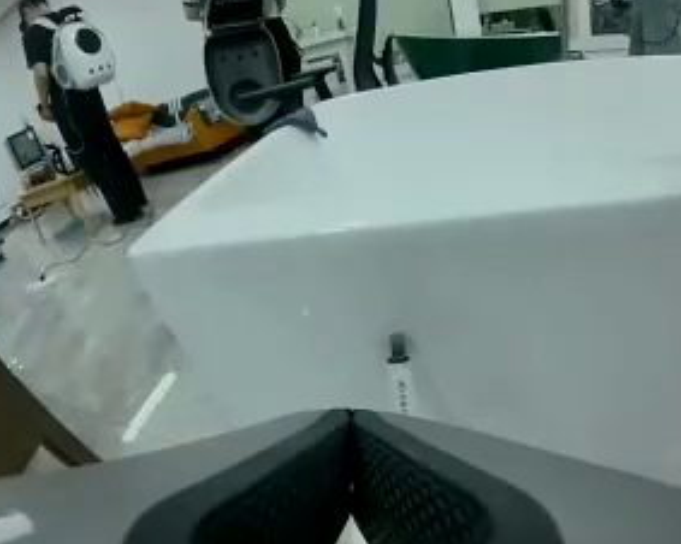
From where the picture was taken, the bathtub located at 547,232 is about 22.5 centimeters away.
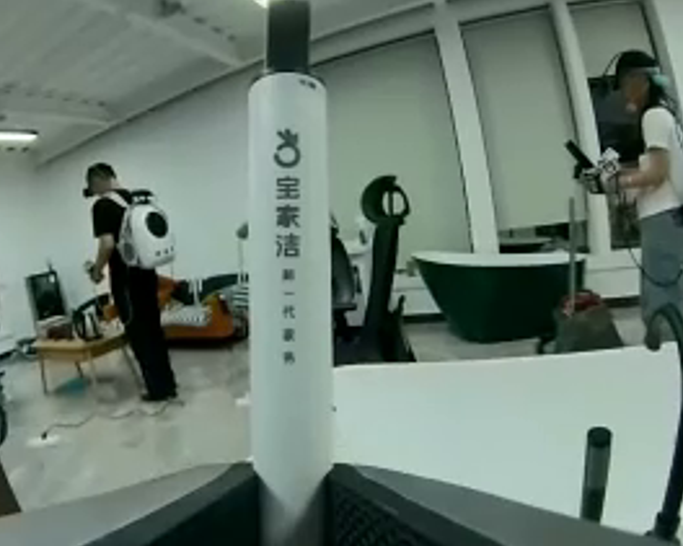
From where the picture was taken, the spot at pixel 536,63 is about 275.4 centimeters away.
